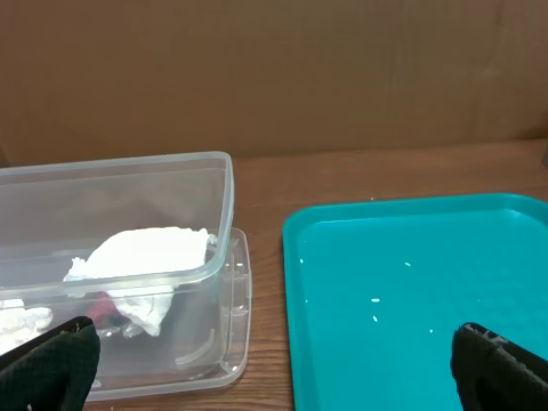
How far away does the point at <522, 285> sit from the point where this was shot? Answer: 32.3 cm
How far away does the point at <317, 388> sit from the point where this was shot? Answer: 25.3 cm
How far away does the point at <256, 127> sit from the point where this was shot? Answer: 59.6 cm
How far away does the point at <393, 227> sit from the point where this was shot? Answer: 41.1 cm
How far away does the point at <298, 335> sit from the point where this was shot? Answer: 28.3 cm
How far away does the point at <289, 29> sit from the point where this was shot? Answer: 52.0 cm
